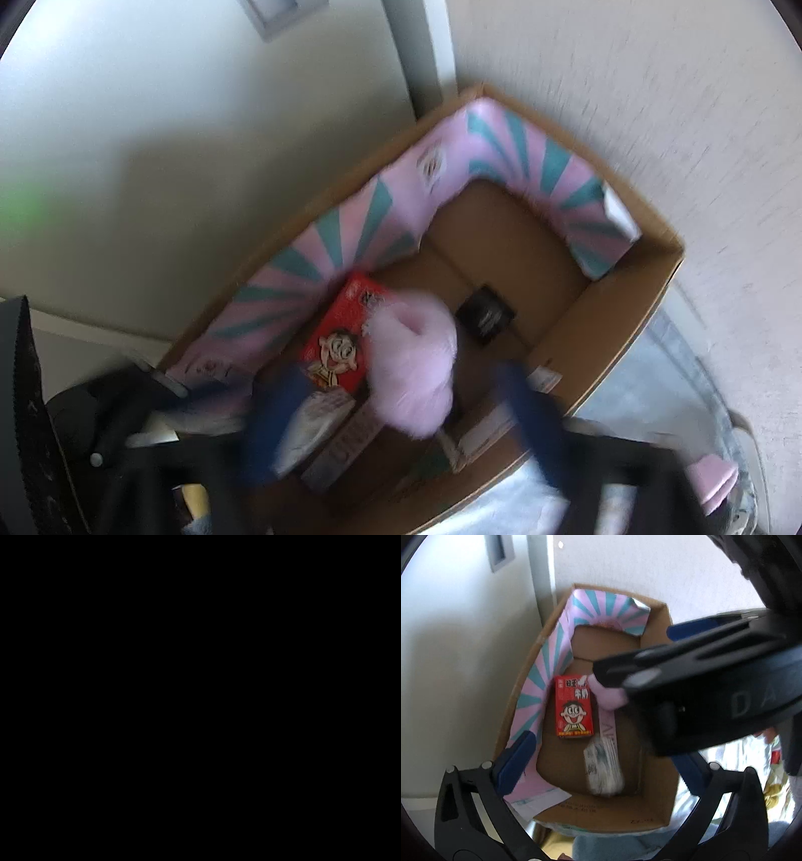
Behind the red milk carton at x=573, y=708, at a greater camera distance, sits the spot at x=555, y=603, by 6.0 centimetres.
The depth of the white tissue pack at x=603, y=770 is 19.6 centimetres.
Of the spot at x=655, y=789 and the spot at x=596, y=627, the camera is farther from the spot at x=596, y=627.
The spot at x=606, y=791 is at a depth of 18.7 centimetres.
